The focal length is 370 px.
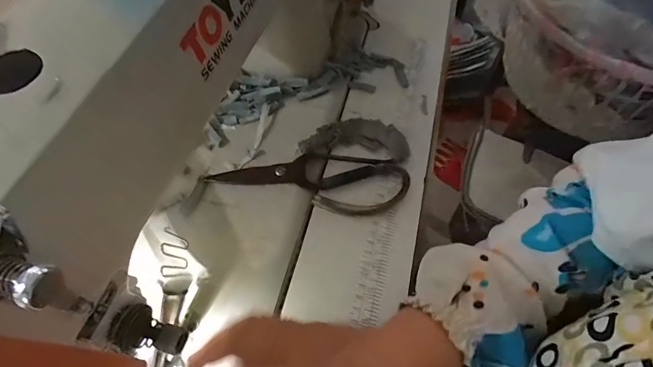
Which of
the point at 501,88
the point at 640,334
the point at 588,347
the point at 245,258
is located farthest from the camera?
the point at 501,88

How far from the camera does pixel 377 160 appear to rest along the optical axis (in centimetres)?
36.9

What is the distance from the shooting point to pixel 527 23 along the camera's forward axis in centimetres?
59.9

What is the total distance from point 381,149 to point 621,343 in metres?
0.243

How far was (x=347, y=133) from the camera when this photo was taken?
1.261 feet

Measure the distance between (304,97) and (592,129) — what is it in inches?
19.72

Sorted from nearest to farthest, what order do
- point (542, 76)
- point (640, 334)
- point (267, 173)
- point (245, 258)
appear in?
point (640, 334), point (245, 258), point (267, 173), point (542, 76)

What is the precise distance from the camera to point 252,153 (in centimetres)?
38.6

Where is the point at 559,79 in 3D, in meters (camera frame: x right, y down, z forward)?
(0.369, -0.164, 0.589)

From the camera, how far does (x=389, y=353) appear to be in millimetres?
233

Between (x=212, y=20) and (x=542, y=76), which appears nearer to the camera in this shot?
(x=212, y=20)

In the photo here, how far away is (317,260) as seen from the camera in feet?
1.083

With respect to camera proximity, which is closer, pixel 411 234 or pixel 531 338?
pixel 531 338

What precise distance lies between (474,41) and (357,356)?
1175 millimetres

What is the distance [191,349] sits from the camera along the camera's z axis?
29.5cm

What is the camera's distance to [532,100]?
68.7 centimetres

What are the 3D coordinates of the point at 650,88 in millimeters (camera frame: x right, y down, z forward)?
(447, -131, 514)

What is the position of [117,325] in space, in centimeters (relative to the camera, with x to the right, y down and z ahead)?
(-10.1, 6.8, 17.9)

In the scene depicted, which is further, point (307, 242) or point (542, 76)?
point (542, 76)

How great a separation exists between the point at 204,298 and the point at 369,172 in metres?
0.188

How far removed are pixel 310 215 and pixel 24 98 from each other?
0.783 feet

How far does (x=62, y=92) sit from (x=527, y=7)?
65.1cm

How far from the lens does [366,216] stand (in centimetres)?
34.6
